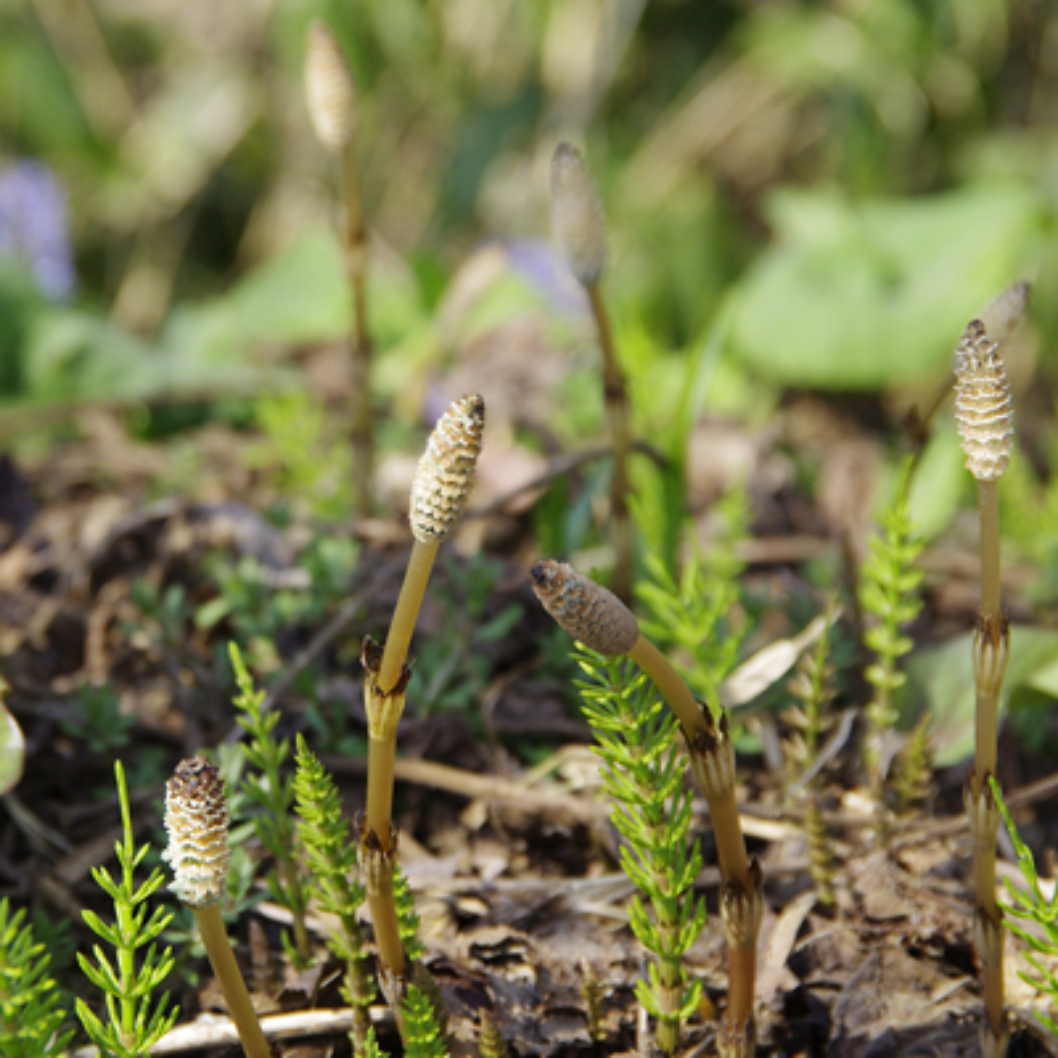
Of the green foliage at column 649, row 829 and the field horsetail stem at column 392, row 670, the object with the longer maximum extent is the field horsetail stem.
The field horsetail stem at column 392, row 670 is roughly 9 mm across.
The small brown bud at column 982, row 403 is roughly 10 mm across.
